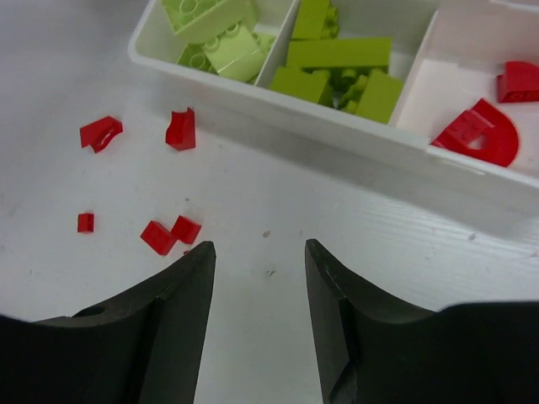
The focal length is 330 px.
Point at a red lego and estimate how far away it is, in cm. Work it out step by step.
Position in the image: (482, 122)
Opposite edges: (454, 120), (518, 140)
Apparent span = sqrt((518 - 454)^2 + (140 - 120)^2) = 67 px
Actual span: about 3.8 cm
Distance from the camera = focal length * actual span / apparent span = 330 * 3.8 / 67 = 18.7 cm
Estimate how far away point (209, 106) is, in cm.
26.7
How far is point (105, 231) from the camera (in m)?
0.274
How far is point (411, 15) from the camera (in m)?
0.200
